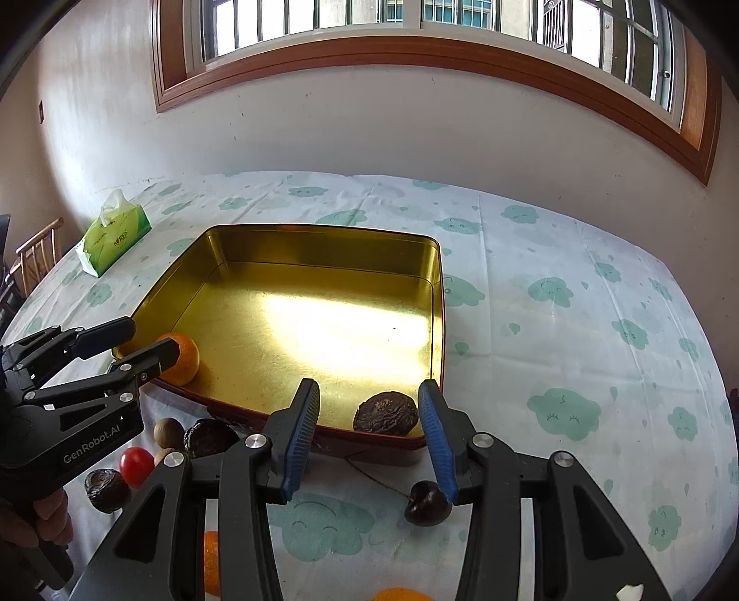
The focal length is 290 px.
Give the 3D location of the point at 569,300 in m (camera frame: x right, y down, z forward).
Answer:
(0.221, -0.015, 0.255)

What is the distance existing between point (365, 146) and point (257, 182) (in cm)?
24.1

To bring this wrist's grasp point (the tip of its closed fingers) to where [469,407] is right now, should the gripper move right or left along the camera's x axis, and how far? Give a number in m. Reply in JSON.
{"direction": "right", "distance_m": 0.069}

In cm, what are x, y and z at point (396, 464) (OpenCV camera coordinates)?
(1.7, 9.0, 15.3)

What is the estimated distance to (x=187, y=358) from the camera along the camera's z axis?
178mm

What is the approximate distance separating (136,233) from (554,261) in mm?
632

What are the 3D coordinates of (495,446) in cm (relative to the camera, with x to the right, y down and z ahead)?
(3.7, 3.9, 7.1)

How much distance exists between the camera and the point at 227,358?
0.208 m

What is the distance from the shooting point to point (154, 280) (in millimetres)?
278

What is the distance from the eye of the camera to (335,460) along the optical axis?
0.518 feet

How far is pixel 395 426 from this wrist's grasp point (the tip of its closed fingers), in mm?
35

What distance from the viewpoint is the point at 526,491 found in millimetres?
60

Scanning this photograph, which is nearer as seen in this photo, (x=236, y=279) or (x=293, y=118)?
(x=236, y=279)

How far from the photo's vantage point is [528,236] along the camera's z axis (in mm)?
342

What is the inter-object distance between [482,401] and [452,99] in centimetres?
53.1

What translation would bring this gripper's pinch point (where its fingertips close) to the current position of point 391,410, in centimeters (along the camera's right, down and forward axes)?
(1.2, 1.9, 2.6)

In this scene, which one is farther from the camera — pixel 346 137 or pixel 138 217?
pixel 346 137

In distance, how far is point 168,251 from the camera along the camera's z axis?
1.057ft

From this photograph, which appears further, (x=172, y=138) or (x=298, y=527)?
(x=172, y=138)

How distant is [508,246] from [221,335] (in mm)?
336

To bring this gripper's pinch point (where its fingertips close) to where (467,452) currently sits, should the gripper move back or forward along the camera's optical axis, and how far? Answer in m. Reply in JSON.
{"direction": "back", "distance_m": 0.057}

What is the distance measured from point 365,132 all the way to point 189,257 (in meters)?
0.461

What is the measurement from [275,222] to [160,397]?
26.7 cm

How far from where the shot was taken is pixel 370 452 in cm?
14.1

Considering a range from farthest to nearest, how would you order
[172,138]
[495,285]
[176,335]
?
[172,138], [495,285], [176,335]

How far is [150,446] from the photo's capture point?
149mm

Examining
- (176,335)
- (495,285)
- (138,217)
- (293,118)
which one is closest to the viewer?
(176,335)
